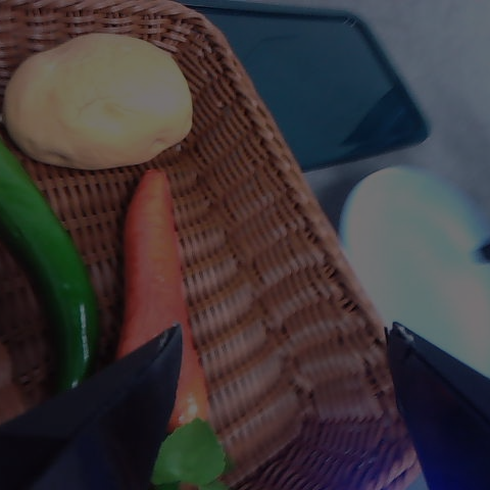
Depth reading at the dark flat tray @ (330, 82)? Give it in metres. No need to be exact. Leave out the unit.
0.43
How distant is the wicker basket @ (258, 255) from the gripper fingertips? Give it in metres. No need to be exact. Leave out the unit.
0.15
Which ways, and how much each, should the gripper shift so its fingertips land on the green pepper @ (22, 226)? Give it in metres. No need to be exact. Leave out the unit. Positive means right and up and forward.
[-0.12, +0.01, +0.08]
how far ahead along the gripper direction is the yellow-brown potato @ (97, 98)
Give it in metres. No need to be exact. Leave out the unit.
0.11
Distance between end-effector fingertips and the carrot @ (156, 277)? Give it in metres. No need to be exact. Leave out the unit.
0.12
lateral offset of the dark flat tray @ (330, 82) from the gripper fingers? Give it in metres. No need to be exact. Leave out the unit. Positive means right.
+0.04
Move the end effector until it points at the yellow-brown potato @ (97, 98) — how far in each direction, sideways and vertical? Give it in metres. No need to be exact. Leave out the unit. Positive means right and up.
[-0.09, +0.06]
